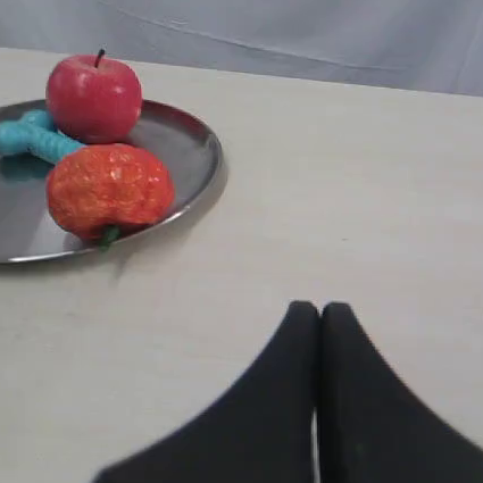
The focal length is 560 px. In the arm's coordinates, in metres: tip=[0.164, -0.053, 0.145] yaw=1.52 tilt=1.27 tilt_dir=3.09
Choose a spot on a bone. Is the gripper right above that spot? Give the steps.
Bone: at (33, 139)
Going straight down, the gripper lands: below the picture
Gap right in the picture: about -0.228 m
Gap up in the picture: about 0.338 m
Picture right, in the arm's axes = (cos(yaw), sin(yaw)) = (cos(1.52), sin(1.52)) = (0.051, 0.999)
Picture up, in the arm's axes = (-sin(yaw), cos(yaw)) = (-0.999, 0.051)
Move = gap right * picture right + gap up * picture up = -0.228 * (0.051, 0.999) + 0.338 * (-0.999, 0.051) = (-0.349, -0.211) m
New position = tip + move = (0.164, -0.053) + (-0.349, -0.211) = (-0.185, -0.264) m
Length of the move = sqrt((-0.349)^2 + (-0.211)^2) = 0.408 m
Lined up (within 0.02 m)? 0.408 >= 0.02, so no
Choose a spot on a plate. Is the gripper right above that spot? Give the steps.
Plate: at (189, 146)
Going straight down, the gripper lands: below the picture
Gap right in the picture: about -0.106 m
Gap up in the picture: about 0.370 m
Picture right, in the arm's axes = (cos(yaw), sin(yaw)) = (cos(1.52), sin(1.52)) = (0.051, 0.999)
Picture up, in the arm's axes = (-sin(yaw), cos(yaw)) = (-0.999, 0.051)
Move = gap right * picture right + gap up * picture up = -0.106 * (0.051, 0.999) + 0.370 * (-0.999, 0.051) = (-0.375, -0.087) m
New position = tip + move = (0.164, -0.053) + (-0.375, -0.087) = (-0.211, -0.140) m
Length of the move = sqrt((-0.375)^2 + (-0.087)^2) = 0.385 m
Lined up (within 0.02 m)? 0.385 >= 0.02, so no
